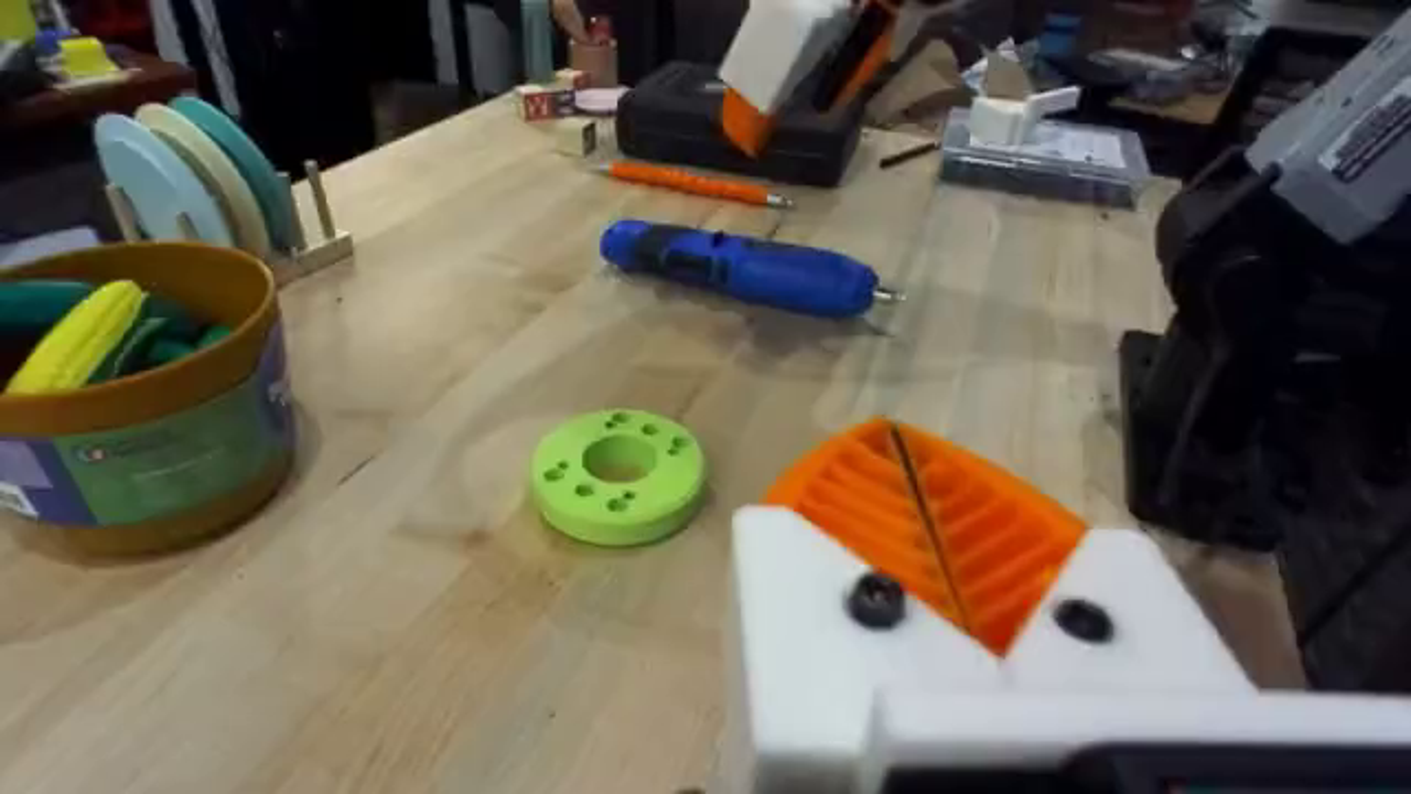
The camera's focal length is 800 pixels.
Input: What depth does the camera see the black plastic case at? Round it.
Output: 78 centimetres
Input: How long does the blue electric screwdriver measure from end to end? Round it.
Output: 23 centimetres
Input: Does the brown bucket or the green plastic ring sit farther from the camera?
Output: The green plastic ring
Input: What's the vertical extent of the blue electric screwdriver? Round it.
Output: 4 centimetres
